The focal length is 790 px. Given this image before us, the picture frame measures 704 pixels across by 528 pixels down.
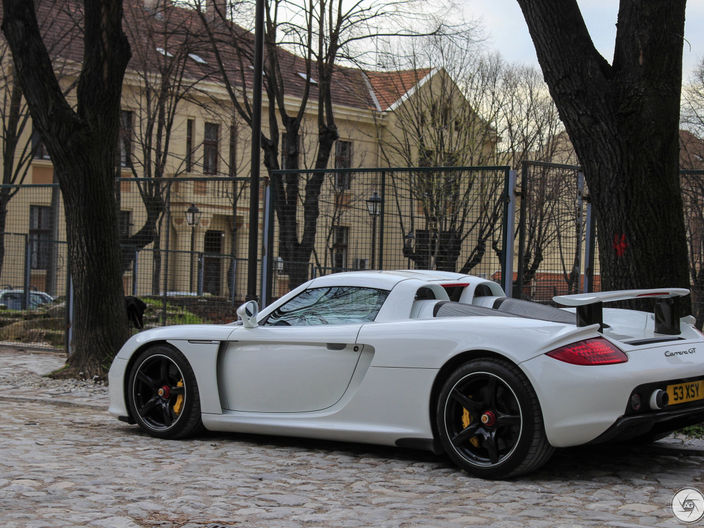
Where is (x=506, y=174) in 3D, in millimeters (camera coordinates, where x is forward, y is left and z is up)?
(8511, -1669, 968)

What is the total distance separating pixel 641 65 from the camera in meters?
5.94

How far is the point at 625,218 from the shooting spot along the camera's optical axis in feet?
19.9

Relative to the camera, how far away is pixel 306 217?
34.1 feet

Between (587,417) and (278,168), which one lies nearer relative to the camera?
(587,417)

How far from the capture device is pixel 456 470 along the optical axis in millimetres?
4810

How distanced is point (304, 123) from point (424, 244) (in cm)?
2237

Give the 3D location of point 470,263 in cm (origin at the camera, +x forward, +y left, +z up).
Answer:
(874, -131, 1)

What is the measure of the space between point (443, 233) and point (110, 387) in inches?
165

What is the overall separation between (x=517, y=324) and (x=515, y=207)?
13.5ft

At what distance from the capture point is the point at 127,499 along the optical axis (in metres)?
4.13

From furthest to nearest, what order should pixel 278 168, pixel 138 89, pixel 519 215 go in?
pixel 138 89 → pixel 278 168 → pixel 519 215

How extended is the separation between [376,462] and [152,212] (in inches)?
313

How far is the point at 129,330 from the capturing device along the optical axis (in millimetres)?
9988

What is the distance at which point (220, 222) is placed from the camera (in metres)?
12.6

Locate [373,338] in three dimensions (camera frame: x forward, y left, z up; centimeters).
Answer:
(503, -13, -48)

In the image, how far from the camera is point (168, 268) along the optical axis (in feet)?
39.4

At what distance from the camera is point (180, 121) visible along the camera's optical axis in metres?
30.6

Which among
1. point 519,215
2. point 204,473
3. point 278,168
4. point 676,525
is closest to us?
point 676,525

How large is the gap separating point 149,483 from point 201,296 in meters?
7.43

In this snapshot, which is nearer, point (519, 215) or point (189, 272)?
point (519, 215)

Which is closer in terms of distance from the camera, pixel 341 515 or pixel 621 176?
pixel 341 515

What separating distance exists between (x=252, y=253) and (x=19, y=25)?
12.2ft
